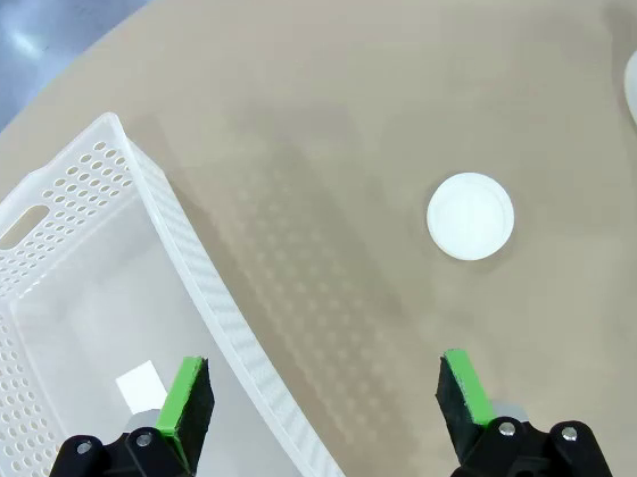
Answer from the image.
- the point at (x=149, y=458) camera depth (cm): 9
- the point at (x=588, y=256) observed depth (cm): 24
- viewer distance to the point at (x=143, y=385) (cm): 27
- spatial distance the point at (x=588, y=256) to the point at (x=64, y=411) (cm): 42
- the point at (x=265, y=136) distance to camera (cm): 28
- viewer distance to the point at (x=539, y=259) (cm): 24
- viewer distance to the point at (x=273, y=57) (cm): 29
